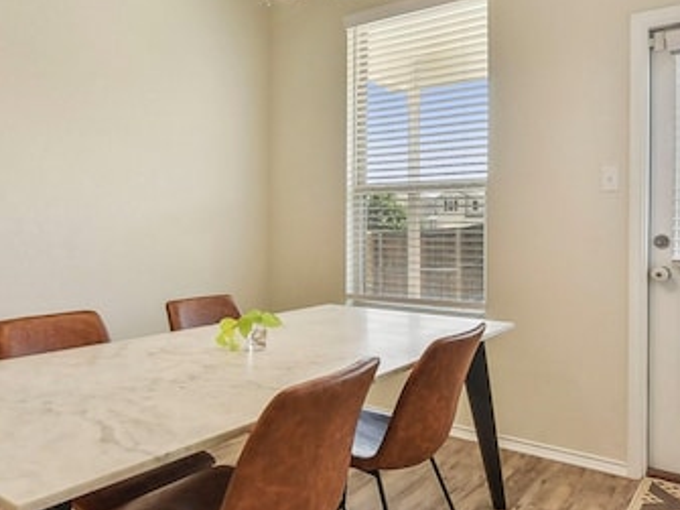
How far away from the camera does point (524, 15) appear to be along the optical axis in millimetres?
3101

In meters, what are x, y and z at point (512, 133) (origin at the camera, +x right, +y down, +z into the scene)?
(0.84, -0.60, 3.17)

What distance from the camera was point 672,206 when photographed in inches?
112

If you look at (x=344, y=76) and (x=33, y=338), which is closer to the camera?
(x=33, y=338)

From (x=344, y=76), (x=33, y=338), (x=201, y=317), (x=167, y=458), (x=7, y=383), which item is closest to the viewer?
(x=167, y=458)

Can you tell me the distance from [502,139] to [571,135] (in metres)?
0.33

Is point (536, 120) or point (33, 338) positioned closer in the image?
point (33, 338)

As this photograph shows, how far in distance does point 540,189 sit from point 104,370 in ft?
7.25

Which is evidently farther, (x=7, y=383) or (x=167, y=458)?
(x=7, y=383)

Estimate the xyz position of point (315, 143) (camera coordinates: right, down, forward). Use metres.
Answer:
(-0.16, -0.68, 3.86)

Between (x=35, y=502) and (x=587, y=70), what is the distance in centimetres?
282

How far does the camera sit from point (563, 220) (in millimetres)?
3049

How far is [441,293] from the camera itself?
11.4 ft

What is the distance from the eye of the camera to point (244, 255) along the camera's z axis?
3.92 m

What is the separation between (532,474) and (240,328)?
168 centimetres

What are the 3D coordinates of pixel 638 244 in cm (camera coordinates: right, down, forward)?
(128, -5, 285)

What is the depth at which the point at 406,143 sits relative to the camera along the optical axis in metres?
3.55

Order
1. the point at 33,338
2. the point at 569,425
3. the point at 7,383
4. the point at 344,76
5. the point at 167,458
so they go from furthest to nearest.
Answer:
the point at 344,76 > the point at 569,425 > the point at 33,338 > the point at 7,383 > the point at 167,458

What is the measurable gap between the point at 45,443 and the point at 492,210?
251cm

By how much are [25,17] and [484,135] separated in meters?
2.25

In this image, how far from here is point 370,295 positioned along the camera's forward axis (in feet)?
12.2

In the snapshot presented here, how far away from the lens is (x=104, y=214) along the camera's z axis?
3.08 m

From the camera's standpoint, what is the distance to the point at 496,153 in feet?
10.5
